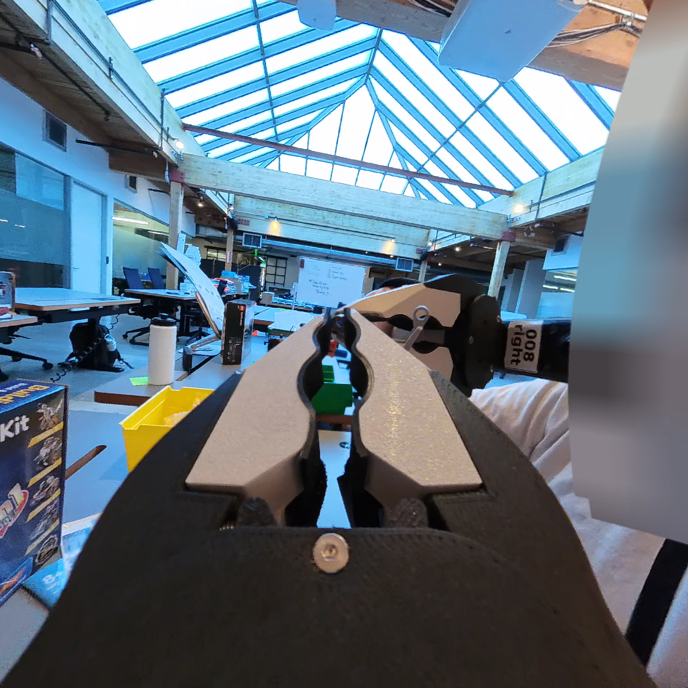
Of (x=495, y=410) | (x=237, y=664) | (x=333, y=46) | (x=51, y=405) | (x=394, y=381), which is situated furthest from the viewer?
(x=333, y=46)

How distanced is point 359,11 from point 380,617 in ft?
9.597

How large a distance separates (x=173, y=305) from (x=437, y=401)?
5.067 m

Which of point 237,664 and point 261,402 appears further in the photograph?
point 261,402

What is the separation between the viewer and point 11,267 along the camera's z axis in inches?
167.80

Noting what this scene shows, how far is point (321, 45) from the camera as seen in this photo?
4.853 meters

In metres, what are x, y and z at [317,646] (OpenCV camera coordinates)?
(-0.004, 0.041, 0.041)

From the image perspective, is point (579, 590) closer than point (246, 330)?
Yes

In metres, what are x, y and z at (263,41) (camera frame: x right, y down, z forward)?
(-1.284, -4.796, 4.769)

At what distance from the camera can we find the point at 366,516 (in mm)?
464

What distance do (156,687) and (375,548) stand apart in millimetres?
33

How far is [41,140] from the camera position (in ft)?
14.442

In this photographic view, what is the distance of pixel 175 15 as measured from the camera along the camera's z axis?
4.056 m

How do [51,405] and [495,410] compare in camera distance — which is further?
[495,410]

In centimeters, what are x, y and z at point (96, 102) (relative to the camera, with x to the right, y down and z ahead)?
(-373.2, -363.2, 450.2)

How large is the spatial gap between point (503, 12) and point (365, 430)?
2409 mm

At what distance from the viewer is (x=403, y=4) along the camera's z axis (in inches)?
74.31

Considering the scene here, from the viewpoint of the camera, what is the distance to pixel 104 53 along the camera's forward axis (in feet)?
12.024

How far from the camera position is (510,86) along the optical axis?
14.548 feet

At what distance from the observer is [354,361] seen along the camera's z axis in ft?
0.343

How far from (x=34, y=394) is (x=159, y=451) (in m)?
0.391

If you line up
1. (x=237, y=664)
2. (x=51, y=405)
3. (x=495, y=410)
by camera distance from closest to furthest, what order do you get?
(x=237, y=664)
(x=51, y=405)
(x=495, y=410)

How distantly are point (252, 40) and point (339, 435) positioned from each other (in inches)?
254.94
